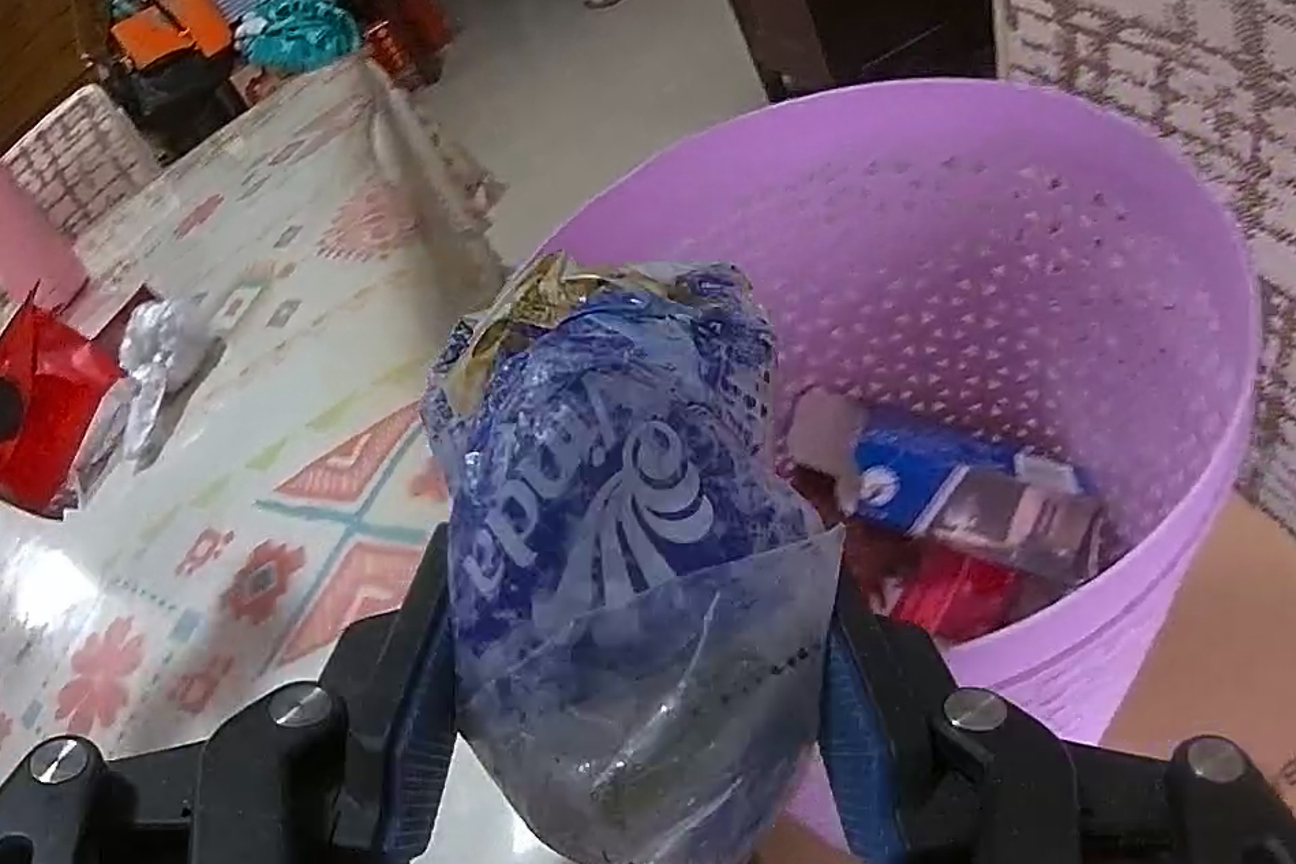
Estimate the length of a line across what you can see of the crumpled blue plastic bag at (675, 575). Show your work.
Real size ≈ 4.8 cm
Edge pixels: (448, 600), (841, 558)
Apparent size = √((841 − 448)² + (600 − 558)²) = 395 px
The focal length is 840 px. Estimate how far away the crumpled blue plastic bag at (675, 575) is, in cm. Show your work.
Depth = focal length × real size ÷ apparent size = 840 × 4.8 ÷ 395 = 10.2 cm
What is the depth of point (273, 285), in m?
0.407
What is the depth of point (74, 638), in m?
0.264
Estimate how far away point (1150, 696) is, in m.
0.301
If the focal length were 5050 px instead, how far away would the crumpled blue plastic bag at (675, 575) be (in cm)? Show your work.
Depth = focal length × real size ÷ apparent size = 5050 × 4.8 ÷ 395 = 61.4 cm
